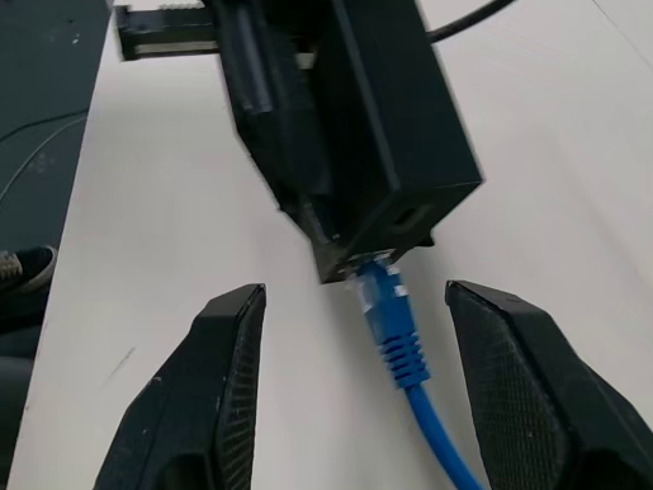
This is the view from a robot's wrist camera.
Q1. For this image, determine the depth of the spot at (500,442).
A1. 0.078 m

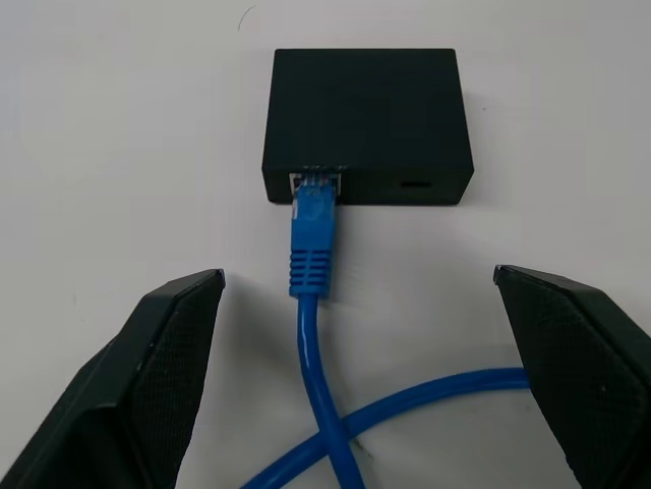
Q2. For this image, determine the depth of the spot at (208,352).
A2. 0.086 m

